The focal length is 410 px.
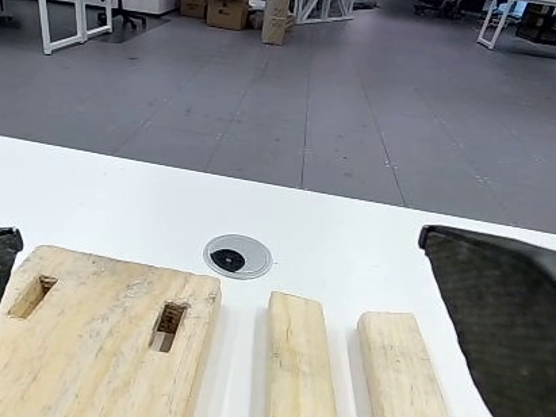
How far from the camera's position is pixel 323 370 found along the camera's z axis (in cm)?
24.4

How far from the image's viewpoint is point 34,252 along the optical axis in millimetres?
273

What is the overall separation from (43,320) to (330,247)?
24.3 centimetres

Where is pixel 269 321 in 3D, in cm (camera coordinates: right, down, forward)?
(-0.6, 7.4, 27.1)

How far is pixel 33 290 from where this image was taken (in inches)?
9.77

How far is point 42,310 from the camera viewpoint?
23.2cm

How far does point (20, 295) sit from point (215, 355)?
0.13 metres

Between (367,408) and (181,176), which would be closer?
(367,408)

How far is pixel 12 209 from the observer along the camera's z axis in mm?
349

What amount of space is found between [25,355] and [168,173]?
0.887 feet

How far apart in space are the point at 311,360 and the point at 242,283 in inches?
3.67

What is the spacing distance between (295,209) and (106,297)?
22.3 cm

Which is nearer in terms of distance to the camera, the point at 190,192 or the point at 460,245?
the point at 460,245

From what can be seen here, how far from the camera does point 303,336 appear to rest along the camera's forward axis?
262 mm

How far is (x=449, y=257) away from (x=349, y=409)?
0.19 m

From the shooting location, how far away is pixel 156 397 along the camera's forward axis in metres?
0.20

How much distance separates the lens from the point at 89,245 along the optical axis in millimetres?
326

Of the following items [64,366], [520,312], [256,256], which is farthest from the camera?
[256,256]

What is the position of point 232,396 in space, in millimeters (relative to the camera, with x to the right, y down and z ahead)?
(-27, 110, 239)

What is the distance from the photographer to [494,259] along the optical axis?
0.252ft

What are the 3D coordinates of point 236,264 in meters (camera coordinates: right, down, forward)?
(-0.035, 0.047, 0.338)

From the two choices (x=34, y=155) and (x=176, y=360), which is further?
(x=34, y=155)

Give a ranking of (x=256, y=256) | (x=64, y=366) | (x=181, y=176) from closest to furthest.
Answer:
(x=64, y=366)
(x=256, y=256)
(x=181, y=176)
